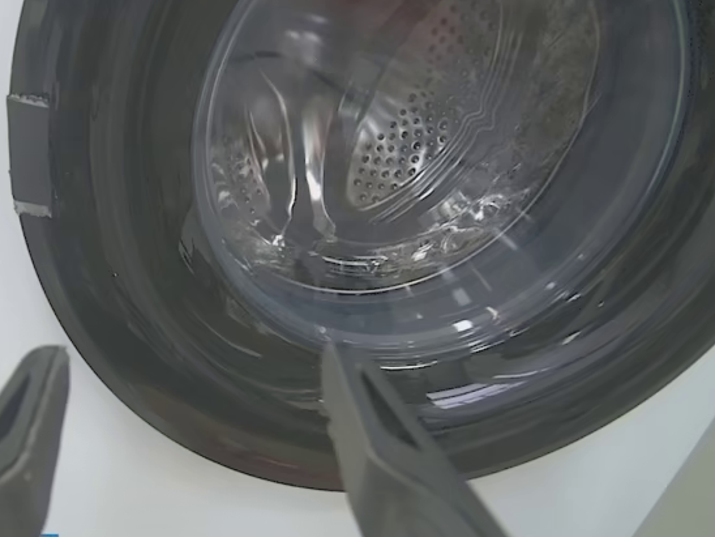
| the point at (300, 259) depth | 17.6 inches |
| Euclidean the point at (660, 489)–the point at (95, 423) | 20.0 inches |
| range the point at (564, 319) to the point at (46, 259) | 14.6 inches |
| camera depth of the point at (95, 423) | 16.7 inches |
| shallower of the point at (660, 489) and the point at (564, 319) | the point at (564, 319) |
